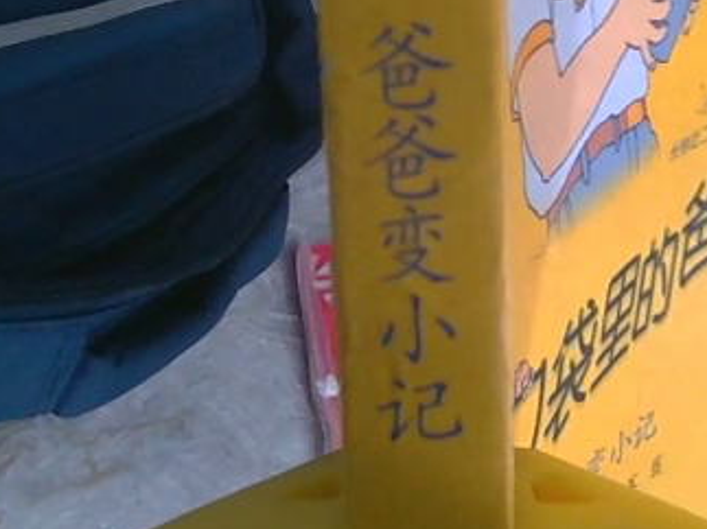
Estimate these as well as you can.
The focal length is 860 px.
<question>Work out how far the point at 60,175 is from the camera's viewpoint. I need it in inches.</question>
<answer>approximately 12.4 in</answer>
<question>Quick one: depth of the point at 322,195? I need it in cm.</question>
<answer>approximately 55.0 cm</answer>
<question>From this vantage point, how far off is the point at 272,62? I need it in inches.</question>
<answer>approximately 17.3 in</answer>
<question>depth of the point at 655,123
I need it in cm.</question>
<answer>approximately 12.2 cm</answer>
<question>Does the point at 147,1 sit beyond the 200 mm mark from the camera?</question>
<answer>yes</answer>
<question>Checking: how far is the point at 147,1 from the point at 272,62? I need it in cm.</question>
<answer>approximately 8.4 cm</answer>
